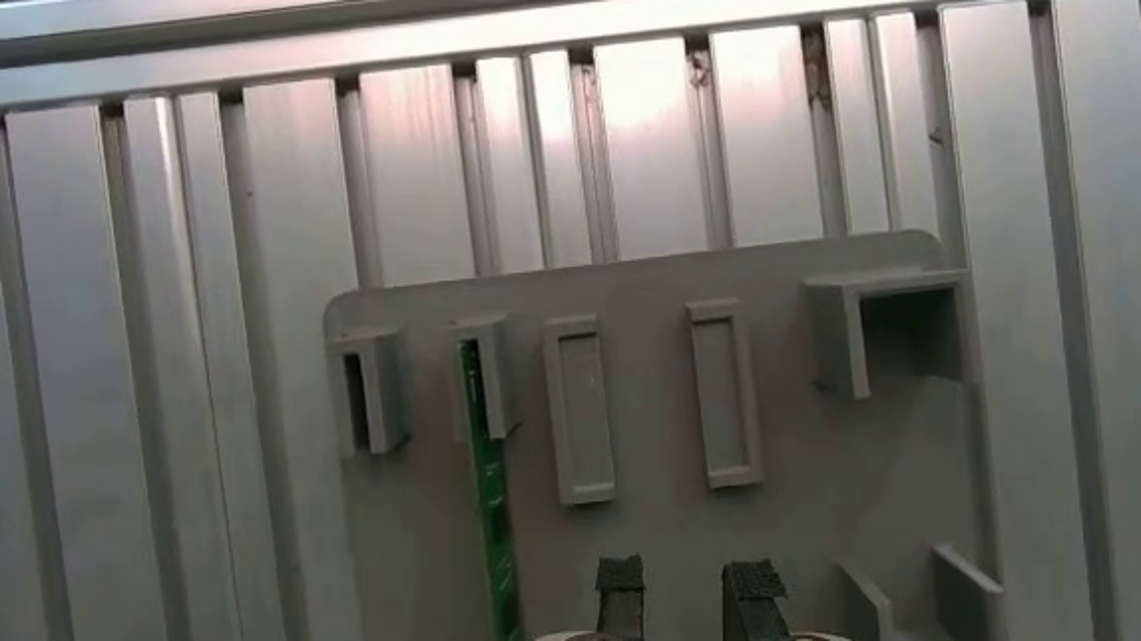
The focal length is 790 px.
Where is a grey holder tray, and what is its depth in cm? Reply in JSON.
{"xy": [658, 303], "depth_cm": 25.9}
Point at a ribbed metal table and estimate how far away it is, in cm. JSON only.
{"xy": [658, 102], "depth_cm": 26.8}
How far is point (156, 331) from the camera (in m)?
0.27
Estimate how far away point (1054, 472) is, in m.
0.27
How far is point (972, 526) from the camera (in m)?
0.27
